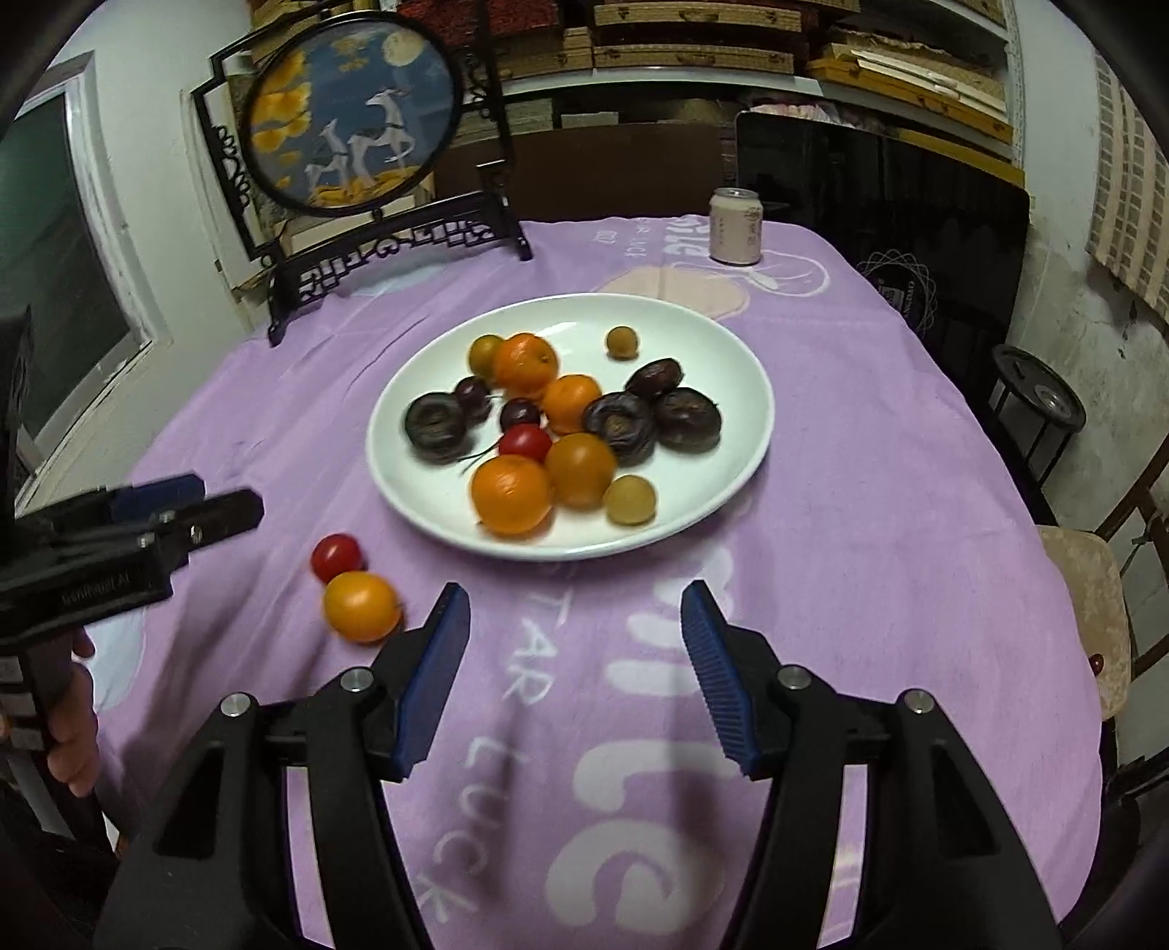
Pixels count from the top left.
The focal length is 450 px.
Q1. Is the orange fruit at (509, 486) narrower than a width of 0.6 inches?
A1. no

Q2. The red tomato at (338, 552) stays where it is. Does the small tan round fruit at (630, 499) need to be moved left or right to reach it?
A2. left

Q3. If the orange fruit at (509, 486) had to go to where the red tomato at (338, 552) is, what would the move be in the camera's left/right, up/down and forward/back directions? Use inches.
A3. 3.8 left / 1.4 down / 0.2 forward

